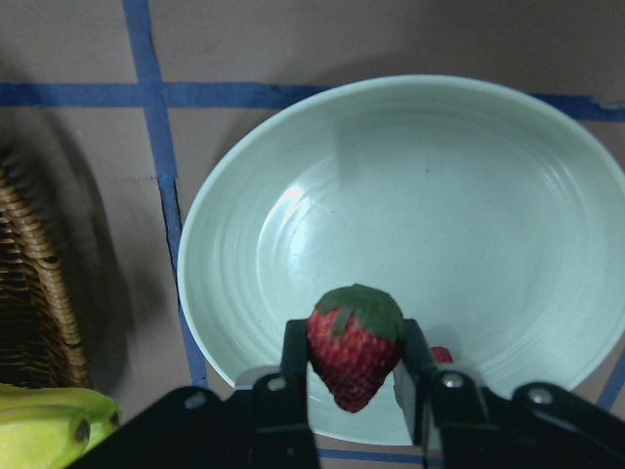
I need to know whether the plump red strawberry seen at (354,326) is less than 36 millimetres from the hand's fingertips. (Y/N) Y
